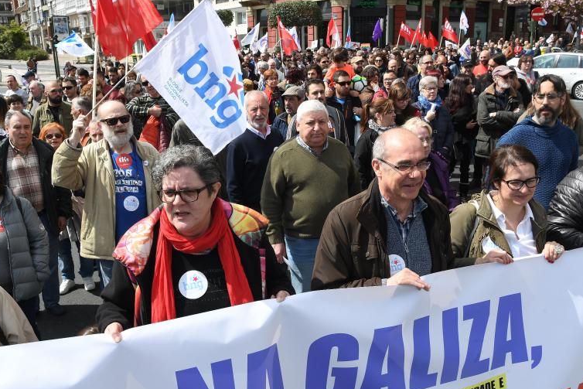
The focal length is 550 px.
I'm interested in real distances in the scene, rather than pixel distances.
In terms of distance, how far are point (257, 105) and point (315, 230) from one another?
126 cm

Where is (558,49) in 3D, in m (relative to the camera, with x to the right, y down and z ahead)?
(12.13, -6.59, 25.67)

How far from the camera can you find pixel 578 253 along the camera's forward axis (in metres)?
2.80

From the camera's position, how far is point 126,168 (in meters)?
4.01

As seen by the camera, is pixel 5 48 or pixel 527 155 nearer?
pixel 527 155

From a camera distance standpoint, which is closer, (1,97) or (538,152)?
(538,152)

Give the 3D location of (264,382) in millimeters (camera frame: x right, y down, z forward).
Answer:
(-113, 775, 2265)

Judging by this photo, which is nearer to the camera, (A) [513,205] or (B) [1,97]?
(A) [513,205]

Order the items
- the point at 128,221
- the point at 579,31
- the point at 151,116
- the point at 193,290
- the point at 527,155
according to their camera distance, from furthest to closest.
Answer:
the point at 579,31 → the point at 151,116 → the point at 128,221 → the point at 527,155 → the point at 193,290

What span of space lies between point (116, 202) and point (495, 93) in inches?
199

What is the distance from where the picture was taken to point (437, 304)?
2543 mm

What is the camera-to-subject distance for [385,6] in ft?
133

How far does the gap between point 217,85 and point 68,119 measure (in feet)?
13.6

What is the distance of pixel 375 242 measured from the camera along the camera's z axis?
2.58 metres

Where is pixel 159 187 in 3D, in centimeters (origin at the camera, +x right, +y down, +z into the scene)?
(-59, -3, 244)

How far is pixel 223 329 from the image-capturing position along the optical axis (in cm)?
225

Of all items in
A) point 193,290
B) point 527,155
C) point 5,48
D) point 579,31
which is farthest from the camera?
point 5,48

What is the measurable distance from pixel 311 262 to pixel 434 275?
1611mm

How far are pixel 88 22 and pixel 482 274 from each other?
251ft

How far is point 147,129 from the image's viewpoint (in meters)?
6.36

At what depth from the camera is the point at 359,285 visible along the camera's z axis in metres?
2.52

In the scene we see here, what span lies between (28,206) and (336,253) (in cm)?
235

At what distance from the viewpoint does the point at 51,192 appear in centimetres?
462
